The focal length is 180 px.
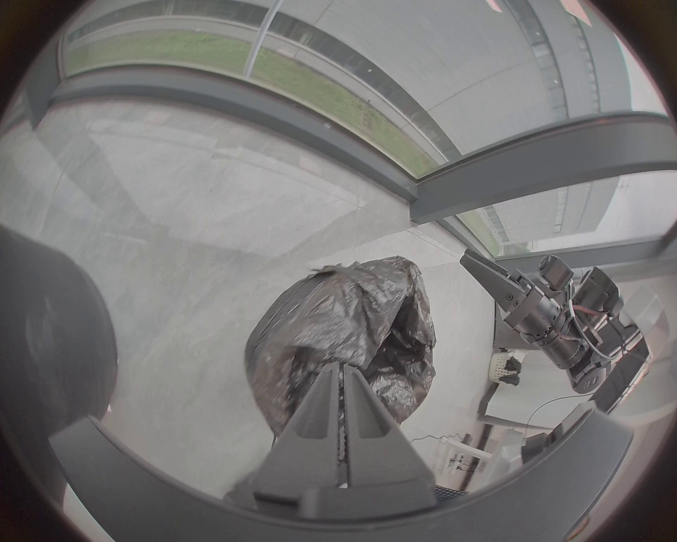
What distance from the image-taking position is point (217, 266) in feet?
1.015

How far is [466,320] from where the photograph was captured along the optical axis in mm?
1045

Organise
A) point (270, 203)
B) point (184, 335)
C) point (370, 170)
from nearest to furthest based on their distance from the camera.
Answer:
point (184, 335) < point (270, 203) < point (370, 170)

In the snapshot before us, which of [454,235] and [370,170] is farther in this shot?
[454,235]

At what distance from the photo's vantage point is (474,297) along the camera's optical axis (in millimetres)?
1178

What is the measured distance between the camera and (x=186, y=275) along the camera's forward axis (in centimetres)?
27.6

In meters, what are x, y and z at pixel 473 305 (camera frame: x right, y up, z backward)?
(1.024, -0.255, -1.160)

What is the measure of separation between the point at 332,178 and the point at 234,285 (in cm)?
36.3

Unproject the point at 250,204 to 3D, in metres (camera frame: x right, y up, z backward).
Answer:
(-0.186, 0.141, -0.349)

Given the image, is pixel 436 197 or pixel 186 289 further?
pixel 436 197

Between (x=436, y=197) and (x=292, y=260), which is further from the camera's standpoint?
(x=436, y=197)

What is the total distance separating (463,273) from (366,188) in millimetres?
915

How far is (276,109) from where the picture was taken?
0.327 meters

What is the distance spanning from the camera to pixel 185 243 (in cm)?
27.7

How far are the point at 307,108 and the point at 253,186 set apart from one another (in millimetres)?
255

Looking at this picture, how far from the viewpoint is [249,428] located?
29.5cm

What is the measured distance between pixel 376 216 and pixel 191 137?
0.535m

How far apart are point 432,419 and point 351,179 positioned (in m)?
1.243

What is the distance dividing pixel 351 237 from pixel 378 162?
0.903 ft

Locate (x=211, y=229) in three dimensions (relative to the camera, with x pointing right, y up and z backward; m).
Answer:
(-0.247, 0.082, -0.305)

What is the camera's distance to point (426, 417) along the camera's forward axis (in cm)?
73.4

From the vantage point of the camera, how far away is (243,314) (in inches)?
12.96

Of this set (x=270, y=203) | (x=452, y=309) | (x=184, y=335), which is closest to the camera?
(x=184, y=335)
